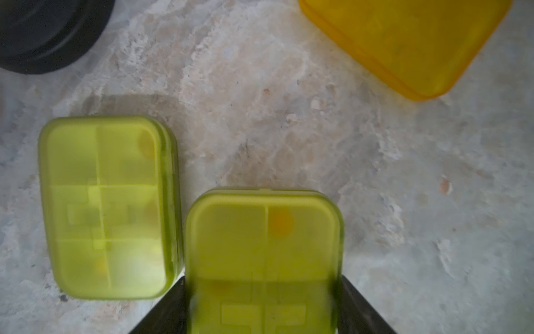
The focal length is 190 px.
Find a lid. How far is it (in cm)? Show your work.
Pixel: (108, 164)
Opposite edges: (106, 117), (113, 298)
Size in the image = sqrt((113 - 106)^2 + (298 - 117)^2) = 181 px
True size: about 9.7 cm
Distance from the camera = focal length * true size / size in the image = 190 * 9.7 / 181 = 10.2 cm
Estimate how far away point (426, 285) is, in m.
0.124
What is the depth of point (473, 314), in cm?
12.4
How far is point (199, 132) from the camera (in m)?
0.120
